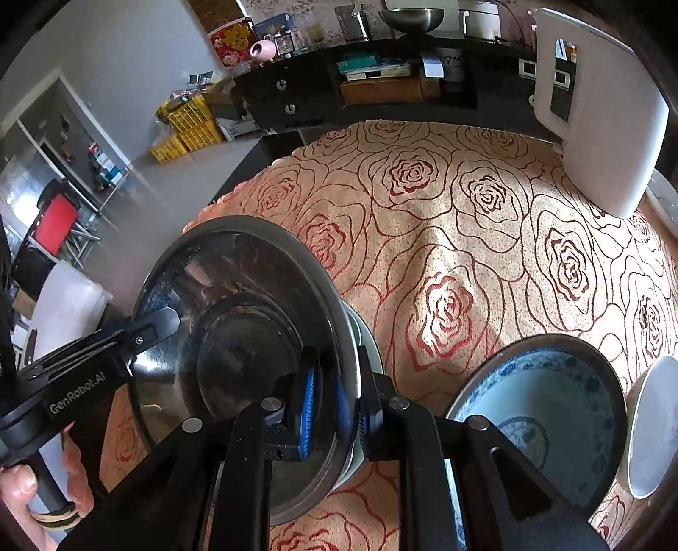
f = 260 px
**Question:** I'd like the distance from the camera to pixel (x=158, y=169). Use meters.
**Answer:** approx. 1.875 m

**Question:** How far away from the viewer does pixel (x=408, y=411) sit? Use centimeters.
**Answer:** approx. 7.2 cm

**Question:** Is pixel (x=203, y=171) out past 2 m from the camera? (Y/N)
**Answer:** N

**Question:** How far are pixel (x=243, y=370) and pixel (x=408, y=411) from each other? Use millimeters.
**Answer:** approx. 117 mm

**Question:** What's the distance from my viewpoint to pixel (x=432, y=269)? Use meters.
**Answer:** approx. 0.205 m

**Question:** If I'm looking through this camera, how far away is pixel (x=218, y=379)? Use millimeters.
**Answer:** approx. 159 mm

